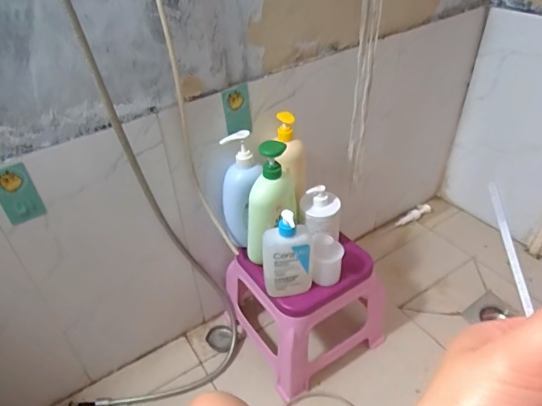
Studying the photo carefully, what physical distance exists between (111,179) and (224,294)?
0.47 metres

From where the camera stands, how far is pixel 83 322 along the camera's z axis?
878mm

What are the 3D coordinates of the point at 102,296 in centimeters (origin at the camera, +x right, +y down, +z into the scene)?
(-36.2, 20.1, 87.1)

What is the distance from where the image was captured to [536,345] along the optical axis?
161mm

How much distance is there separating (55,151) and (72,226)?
149 mm

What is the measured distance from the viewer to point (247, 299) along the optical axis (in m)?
1.16

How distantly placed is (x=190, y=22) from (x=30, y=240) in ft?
1.53

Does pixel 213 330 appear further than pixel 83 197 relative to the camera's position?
Yes

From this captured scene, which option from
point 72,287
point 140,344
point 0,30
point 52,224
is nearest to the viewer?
point 0,30

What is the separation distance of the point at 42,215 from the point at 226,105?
389 mm

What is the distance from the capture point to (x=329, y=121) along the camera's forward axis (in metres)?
0.99

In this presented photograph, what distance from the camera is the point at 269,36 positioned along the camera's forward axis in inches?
31.55

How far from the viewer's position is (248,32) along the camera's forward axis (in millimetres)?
764

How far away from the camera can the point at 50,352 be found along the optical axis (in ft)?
2.84

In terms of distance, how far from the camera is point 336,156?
3.439 feet

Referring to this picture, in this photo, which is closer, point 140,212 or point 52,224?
point 52,224

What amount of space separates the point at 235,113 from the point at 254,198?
0.17m

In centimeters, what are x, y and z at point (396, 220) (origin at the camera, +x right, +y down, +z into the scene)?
(40.9, 5.7, 140.9)

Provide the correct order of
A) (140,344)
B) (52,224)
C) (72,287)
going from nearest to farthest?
(52,224)
(72,287)
(140,344)

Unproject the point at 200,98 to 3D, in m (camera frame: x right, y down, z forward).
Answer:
(-0.132, -0.195, 0.767)

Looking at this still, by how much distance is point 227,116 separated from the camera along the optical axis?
32.01 inches

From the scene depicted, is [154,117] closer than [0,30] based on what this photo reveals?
No

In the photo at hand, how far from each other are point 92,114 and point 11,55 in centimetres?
14.4
